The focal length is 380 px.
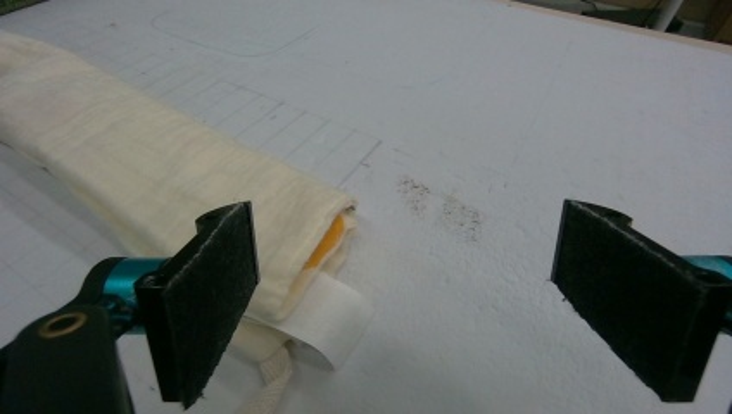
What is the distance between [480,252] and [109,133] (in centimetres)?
19.9

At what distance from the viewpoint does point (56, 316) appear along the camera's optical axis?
0.198 feet

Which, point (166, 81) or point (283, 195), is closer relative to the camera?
point (283, 195)

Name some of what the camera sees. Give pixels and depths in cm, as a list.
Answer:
- white label (323, 318): 14.9 cm

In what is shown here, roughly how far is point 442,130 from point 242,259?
0.578ft

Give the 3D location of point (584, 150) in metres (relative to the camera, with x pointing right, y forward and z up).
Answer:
(0.133, 0.226, 0.035)

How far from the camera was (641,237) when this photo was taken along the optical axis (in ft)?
0.247

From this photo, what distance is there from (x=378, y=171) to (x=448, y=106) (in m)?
0.082

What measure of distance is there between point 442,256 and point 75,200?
0.623 feet

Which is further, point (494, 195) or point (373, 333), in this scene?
point (494, 195)

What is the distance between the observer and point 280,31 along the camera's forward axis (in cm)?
33.0

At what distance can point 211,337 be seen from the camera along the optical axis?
0.077 meters

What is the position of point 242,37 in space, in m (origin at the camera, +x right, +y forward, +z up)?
(-0.106, 0.323, 0.148)

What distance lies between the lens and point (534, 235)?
0.182 meters

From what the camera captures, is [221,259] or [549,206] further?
[549,206]

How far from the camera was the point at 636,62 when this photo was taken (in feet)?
0.987

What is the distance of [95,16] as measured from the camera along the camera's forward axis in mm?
351

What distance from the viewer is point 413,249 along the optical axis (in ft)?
0.577
